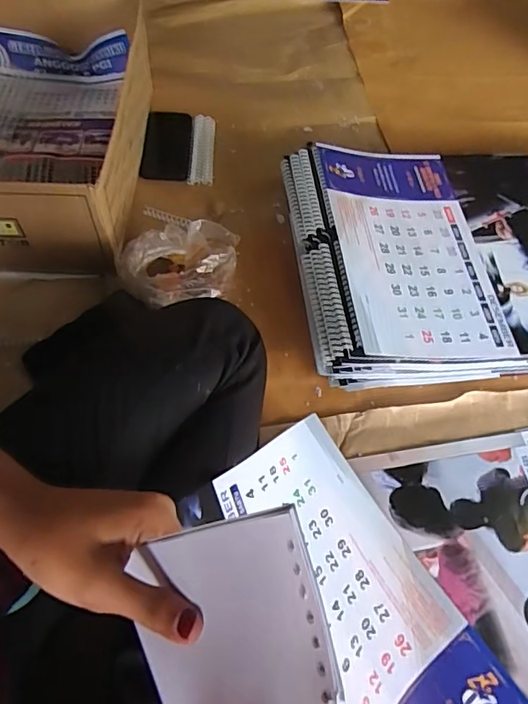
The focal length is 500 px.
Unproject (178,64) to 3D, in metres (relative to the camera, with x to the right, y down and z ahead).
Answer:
(-0.175, -0.588, 0.982)

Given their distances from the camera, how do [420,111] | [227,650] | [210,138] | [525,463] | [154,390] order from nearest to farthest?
[227,650] → [154,390] → [525,463] → [210,138] → [420,111]

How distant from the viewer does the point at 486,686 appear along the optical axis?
0.54 m

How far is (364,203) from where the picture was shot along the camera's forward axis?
0.74 metres

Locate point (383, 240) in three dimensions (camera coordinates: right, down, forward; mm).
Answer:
(171, -162, 714)

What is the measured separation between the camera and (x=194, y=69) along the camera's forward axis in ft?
3.21

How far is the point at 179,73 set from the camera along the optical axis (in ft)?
3.18

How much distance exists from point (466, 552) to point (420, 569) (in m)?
0.06

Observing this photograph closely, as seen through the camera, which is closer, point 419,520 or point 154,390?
point 154,390

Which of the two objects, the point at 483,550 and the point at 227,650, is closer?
the point at 227,650

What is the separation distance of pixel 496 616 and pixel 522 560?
71mm

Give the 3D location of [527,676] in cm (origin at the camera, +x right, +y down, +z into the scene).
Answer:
(27.0, 33.1, 54.5)

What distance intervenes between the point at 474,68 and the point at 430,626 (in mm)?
1054

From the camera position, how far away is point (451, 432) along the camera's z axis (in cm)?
66.3

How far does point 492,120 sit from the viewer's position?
97.6 cm

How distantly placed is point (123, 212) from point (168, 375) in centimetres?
34.4

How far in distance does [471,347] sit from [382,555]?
0.920 feet

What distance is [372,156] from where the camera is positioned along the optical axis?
0.81 meters

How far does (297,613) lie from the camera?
0.659 ft

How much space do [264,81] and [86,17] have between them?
1.161 ft

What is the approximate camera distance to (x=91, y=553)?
10.47 inches

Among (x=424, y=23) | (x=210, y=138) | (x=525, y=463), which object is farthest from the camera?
(x=424, y=23)

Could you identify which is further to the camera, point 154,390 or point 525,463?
point 525,463
